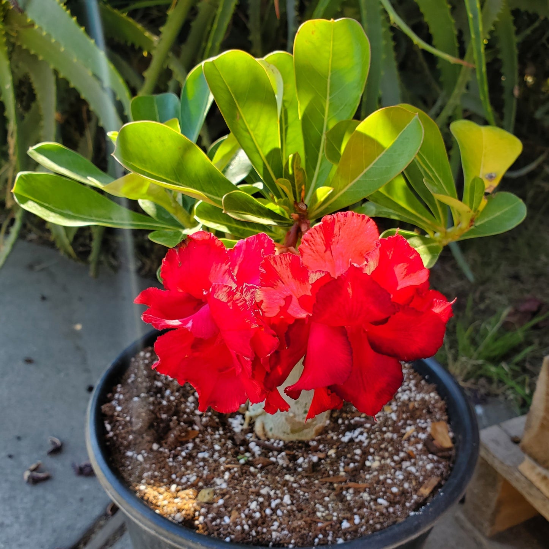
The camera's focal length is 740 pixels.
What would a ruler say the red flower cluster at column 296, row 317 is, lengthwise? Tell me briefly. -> The longest visible dimension of the red flower cluster at column 296, row 317 is 15.6 cm.
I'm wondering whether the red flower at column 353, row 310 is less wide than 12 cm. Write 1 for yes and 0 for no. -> 1
